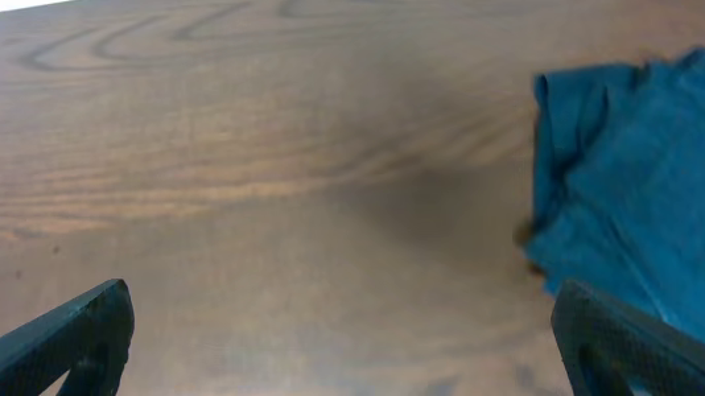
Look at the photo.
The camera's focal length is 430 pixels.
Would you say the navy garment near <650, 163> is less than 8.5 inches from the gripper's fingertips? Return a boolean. False
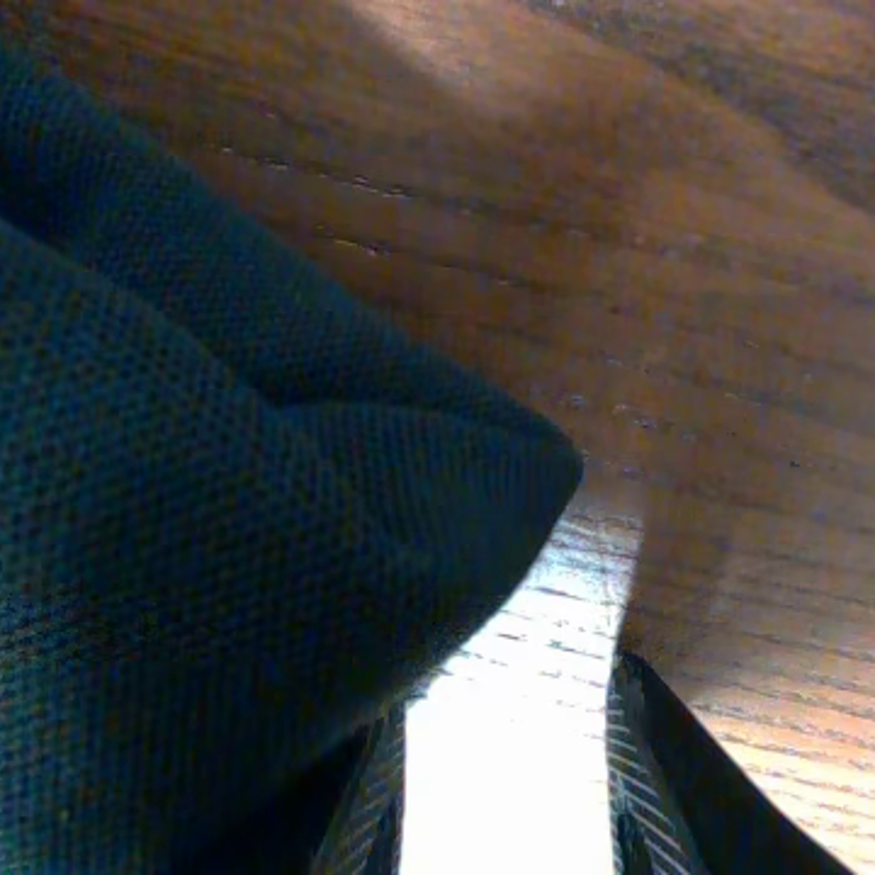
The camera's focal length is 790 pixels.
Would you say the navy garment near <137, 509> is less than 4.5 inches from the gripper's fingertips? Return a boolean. True
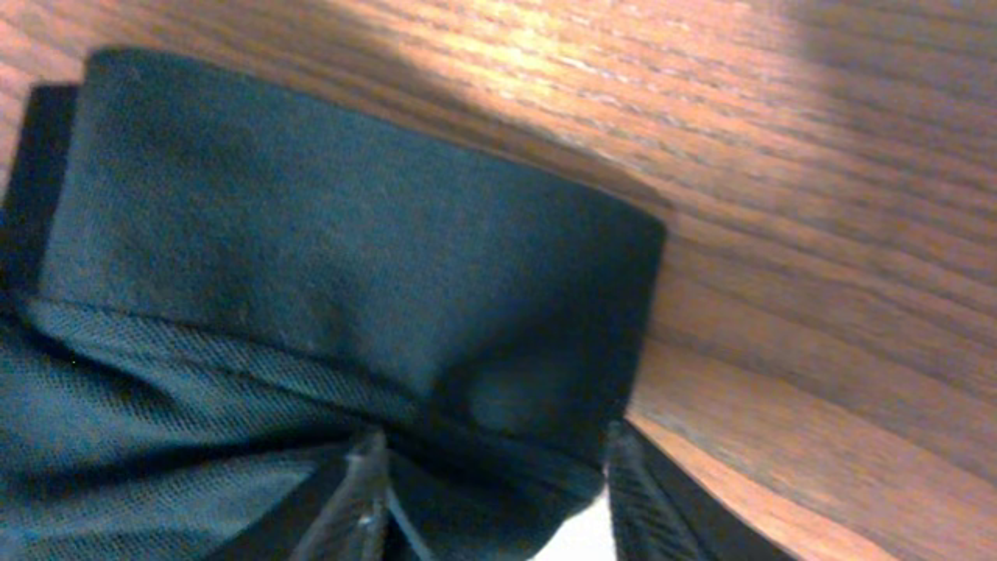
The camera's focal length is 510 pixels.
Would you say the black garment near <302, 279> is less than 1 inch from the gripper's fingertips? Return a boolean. False
